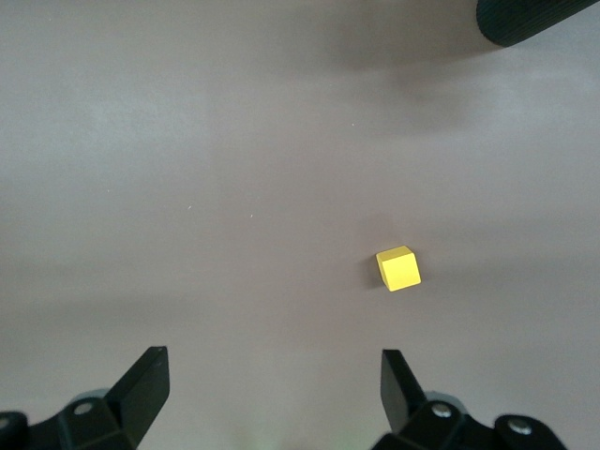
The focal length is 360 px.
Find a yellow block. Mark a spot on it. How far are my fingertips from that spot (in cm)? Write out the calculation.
Where the fingertips would meet: at (278, 358), depth ≈ 16.4 cm
Yellow block: at (397, 270), depth ≈ 54.6 cm
Forward = object depth - fingertip depth = 54.6 - 16.4 = 38.2 cm
Right of the fingertips ≈ 15.5 cm
Down from the fingertips ≈ 0.6 cm
Straight-line distance = √(forward² + right² + down²) = √(38.2² + 15.5² + 0.6²) = 41.2 cm
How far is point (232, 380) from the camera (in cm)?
63.8
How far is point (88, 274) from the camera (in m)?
0.601
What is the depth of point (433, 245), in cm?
58.7
